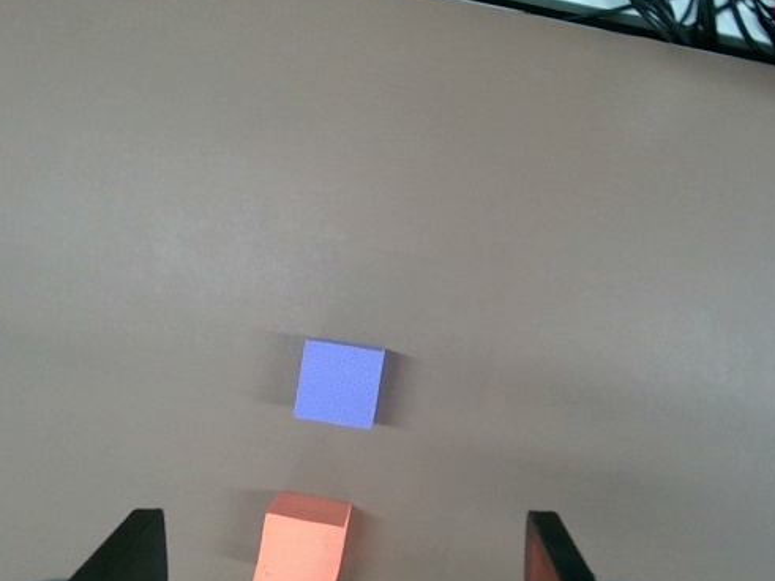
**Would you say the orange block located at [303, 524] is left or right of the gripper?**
The answer is left.

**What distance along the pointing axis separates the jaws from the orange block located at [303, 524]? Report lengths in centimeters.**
29.2 centimeters from the fingertips.

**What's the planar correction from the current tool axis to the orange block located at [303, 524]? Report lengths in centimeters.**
Go 5.1 centimeters to the left and 12.5 centimeters down.

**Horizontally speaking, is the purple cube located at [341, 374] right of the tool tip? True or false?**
false

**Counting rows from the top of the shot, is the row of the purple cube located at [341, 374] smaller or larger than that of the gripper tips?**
The row number is smaller for the purple cube located at [341, 374].

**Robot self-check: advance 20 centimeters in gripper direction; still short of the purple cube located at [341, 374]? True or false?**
true

